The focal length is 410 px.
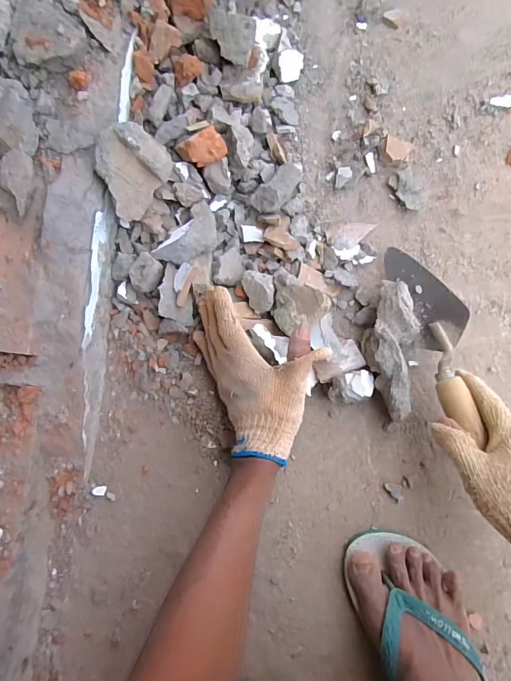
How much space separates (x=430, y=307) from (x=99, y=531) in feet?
1.544

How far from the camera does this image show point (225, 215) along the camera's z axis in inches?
19.96

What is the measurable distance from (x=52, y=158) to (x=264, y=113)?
0.259 meters

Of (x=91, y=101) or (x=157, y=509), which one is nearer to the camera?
(x=91, y=101)

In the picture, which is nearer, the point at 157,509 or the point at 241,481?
the point at 241,481

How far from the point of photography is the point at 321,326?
18.60 inches

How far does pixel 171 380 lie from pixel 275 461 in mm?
169

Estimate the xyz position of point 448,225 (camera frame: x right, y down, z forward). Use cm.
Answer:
(24.1, -14.4, 51.6)

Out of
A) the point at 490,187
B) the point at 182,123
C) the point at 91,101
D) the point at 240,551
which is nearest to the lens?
the point at 240,551

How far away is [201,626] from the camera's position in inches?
12.53

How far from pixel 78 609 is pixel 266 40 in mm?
719

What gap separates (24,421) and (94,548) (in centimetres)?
18.0

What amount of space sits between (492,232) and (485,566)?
394 millimetres

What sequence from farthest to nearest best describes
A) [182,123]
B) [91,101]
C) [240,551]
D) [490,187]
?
[490,187] → [182,123] → [91,101] → [240,551]

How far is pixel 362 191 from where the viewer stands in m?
0.525

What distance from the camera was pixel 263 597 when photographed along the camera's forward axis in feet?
1.554

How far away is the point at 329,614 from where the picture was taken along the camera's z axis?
47.2 cm

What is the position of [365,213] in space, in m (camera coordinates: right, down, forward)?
(0.140, -0.161, 0.521)

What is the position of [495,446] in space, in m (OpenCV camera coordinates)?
(0.228, 0.100, 0.391)

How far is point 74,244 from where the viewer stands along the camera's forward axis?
0.414 meters

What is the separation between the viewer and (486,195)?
20.34 inches

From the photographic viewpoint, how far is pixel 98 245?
1.456 ft
